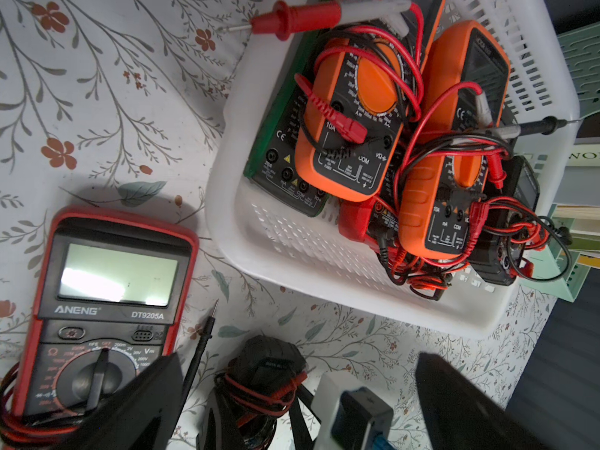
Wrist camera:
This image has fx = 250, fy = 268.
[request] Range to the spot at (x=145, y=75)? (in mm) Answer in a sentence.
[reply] In camera coordinates, the spot at (x=145, y=75) has a depth of 176 millimeters.
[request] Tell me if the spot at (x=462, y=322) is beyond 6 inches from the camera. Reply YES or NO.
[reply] YES
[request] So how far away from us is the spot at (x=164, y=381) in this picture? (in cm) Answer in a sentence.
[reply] Measured from the camera, the spot at (x=164, y=381) is 8.9 centimeters away.
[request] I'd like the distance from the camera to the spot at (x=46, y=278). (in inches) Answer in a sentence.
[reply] The distance between the lens and the spot at (x=46, y=278) is 5.8 inches.
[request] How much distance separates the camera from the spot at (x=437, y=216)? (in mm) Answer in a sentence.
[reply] The spot at (x=437, y=216) appears at a camera distance of 206 millimeters.
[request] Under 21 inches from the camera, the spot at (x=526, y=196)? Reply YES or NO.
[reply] YES
